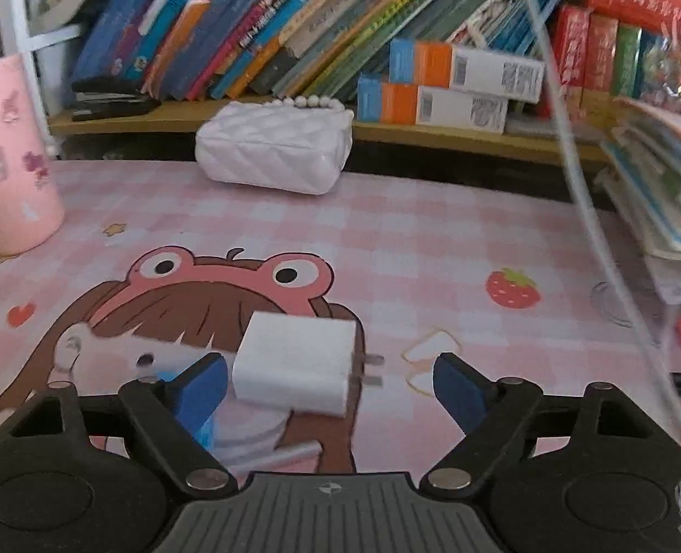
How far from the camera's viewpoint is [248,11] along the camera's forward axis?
37.4 cm

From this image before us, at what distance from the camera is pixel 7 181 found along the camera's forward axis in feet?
0.79

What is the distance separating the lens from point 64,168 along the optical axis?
0.41 meters

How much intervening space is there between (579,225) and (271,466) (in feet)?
1.01

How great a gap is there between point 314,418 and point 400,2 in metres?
0.39

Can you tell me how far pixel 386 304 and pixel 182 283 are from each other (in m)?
0.13

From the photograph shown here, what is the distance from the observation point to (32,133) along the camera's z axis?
251 mm

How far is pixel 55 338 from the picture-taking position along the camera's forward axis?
0.21m

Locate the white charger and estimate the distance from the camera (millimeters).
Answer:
(296,361), 177 millimeters

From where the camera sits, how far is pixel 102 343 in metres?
0.21

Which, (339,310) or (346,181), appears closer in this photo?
(339,310)

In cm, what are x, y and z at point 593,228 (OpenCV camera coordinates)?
(22.5, -4.0, 31.4)

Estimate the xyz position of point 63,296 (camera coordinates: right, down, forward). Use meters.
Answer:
(-0.192, 0.016, 0.239)

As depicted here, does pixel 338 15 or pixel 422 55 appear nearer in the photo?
pixel 422 55

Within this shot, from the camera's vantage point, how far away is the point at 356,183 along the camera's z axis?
0.36m

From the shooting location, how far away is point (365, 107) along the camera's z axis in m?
0.37

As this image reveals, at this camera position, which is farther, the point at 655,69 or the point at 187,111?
the point at 187,111

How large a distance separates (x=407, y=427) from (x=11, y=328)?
0.840 feet
